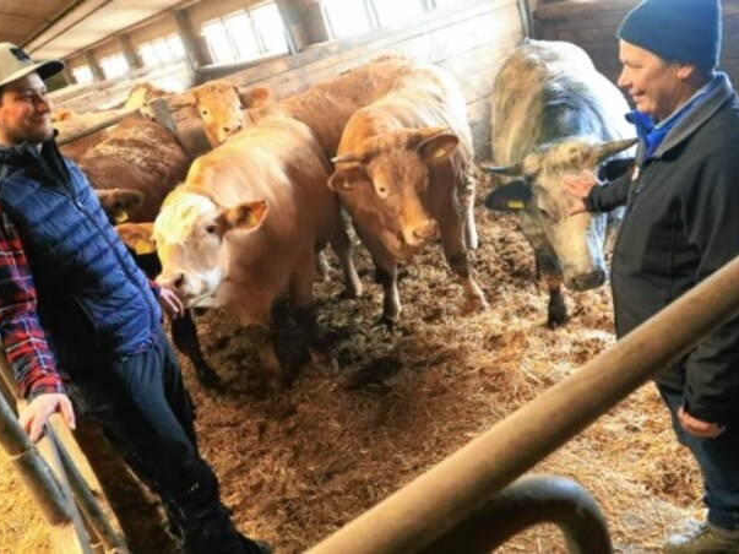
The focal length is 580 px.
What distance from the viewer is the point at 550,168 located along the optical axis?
12.1 ft

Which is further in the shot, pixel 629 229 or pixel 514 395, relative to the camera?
pixel 514 395

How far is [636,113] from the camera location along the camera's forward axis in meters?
2.13

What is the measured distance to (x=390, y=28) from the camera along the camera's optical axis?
7.34m

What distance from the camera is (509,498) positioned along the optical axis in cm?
79

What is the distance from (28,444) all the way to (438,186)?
3441 millimetres

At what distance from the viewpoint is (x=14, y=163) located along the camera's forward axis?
6.64ft

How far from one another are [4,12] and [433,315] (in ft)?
54.2

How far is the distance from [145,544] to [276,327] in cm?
173

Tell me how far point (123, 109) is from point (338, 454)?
711 cm

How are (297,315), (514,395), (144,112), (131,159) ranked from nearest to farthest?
(514,395) < (297,315) < (131,159) < (144,112)

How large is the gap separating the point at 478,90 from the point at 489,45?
1.91 feet

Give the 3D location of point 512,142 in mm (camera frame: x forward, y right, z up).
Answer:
(4734, 1180, 1104)

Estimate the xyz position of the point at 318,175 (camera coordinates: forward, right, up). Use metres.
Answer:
(4.69, -0.42, 0.82)

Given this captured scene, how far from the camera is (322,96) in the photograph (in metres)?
5.96

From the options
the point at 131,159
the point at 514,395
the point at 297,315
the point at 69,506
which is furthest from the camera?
the point at 131,159

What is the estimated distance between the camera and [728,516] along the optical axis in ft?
6.89

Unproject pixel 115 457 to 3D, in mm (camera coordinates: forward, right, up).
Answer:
(3282, -1431, -1020)

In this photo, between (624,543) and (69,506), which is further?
(624,543)

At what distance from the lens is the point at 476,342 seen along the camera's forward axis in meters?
4.24

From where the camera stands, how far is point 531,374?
3.76 metres

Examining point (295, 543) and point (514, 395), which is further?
point (514, 395)

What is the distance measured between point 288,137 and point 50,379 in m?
3.32
